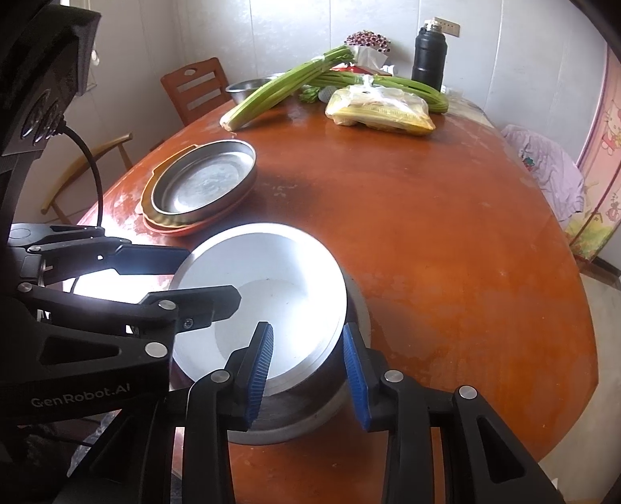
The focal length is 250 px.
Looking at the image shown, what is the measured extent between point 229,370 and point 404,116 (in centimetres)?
48.3

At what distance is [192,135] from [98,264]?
0.477 meters

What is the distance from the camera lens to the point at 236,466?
0.118m

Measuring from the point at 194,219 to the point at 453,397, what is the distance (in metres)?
0.251

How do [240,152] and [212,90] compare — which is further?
[212,90]

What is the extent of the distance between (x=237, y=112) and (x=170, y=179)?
0.754 ft

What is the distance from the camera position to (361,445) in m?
0.128

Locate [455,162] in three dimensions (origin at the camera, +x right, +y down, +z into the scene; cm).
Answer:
(25.5, -16.2, 36.6)

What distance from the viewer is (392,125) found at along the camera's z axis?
40.7cm

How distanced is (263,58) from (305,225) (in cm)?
123.8

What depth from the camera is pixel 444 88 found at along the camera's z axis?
740 mm

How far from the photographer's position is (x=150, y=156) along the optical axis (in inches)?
16.87

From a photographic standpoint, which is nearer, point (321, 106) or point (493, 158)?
point (493, 158)

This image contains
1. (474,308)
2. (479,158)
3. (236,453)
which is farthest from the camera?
(479,158)

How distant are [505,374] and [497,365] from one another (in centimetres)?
1.3

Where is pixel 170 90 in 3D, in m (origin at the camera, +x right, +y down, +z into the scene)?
(-0.628, -0.742, 0.806)

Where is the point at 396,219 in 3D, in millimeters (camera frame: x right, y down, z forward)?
(97, -37, 268)

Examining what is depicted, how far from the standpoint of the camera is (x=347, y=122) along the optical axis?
435mm

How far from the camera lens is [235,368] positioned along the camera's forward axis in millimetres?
81

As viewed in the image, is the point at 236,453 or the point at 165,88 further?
the point at 165,88

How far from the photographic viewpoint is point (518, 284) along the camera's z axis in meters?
0.205

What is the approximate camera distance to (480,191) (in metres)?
0.312

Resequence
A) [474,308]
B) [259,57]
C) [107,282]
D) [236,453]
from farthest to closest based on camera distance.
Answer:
[259,57] → [107,282] → [474,308] → [236,453]
